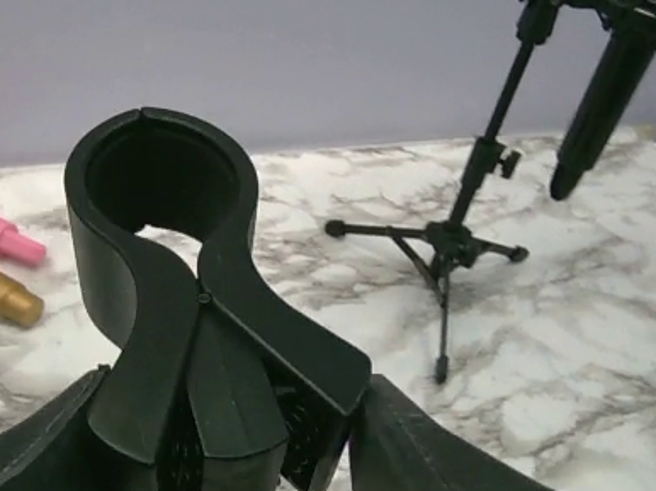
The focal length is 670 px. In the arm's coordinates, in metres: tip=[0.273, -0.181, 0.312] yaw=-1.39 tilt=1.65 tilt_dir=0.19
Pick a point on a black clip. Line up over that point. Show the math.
Black clip: at (231, 393)
Going straight down, the gripper lands at: (239, 391)
Offset right in the picture ≈ -0.003 m
Offset up in the picture ≈ -0.015 m
Picture right, in the arm's axes = (cos(yaw), sin(yaw)) = (cos(-1.39), sin(-1.39)) = (0.180, -0.984)
Picture up, in the arm's axes = (-sin(yaw), cos(yaw)) = (0.984, 0.180)
Move = offset right * picture right + offset up * picture up = -0.003 * (0.180, -0.984) + (-0.015) * (0.984, 0.180) = (-0.015, 0.000) m
Goal = tip + move = (0.273, -0.181) + (-0.015, 0.000) = (0.258, -0.181) m
Distance to move = sqrt((-0.015)^2 + 0.000^2) = 0.015 m
Lined up to begin with (within 0.02 m)? 0.015 < 0.02, so yes
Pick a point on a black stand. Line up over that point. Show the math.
Black stand: at (458, 248)
Going straight down, the gripper lands at: (239, 391)
Offset right in the picture ≈ 0.194 m
Offset up in the picture ≈ 0.337 m
Picture right, in the arm's axes = (cos(yaw), sin(yaw)) = (cos(-1.39), sin(-1.39)) = (0.180, -0.984)
Picture up, in the arm's axes = (-sin(yaw), cos(yaw)) = (0.984, 0.180)
Move = offset right * picture right + offset up * picture up = 0.194 * (0.180, -0.984) + 0.337 * (0.984, 0.180) = (0.367, -0.130) m
Goal = tip + move = (0.273, -0.181) + (0.367, -0.130) = (0.640, -0.311) m
Distance to move = sqrt(0.367^2 + (-0.130)^2) = 0.389 m
Lined up to begin with (within 0.02 m)? 0.389 >= 0.02, so no
